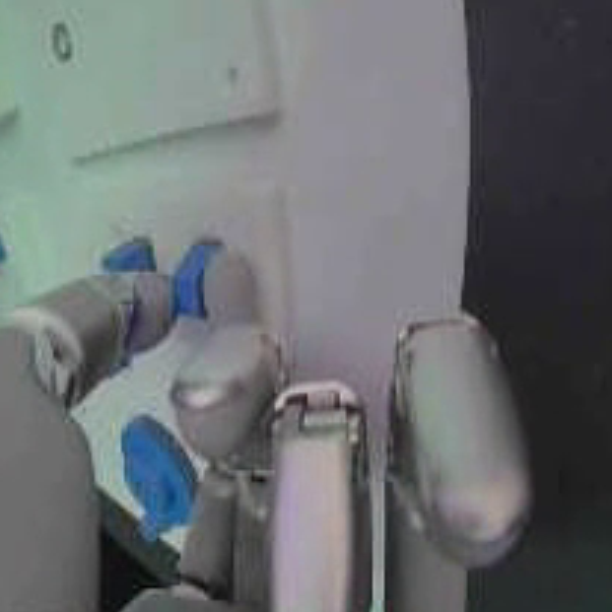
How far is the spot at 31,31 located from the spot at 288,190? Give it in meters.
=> 0.131 meters.
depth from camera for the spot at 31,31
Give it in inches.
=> 5.3 inches.
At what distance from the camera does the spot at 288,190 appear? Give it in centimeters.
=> 12.3 centimeters.
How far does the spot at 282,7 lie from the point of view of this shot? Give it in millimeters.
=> 101 millimeters.
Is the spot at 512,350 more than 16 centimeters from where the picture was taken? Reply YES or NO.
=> NO.
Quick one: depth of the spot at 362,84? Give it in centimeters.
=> 10.2 centimeters.
